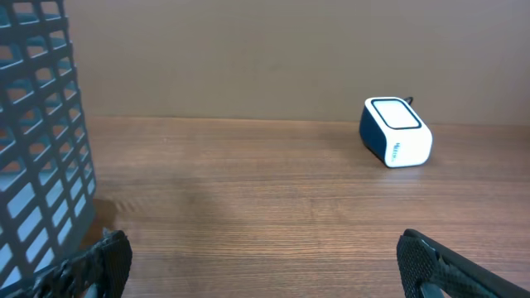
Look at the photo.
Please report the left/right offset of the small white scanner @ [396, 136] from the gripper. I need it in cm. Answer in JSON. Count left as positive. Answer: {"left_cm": -21.8}
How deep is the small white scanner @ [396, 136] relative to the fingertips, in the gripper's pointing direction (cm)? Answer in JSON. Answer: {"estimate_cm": 34.0}
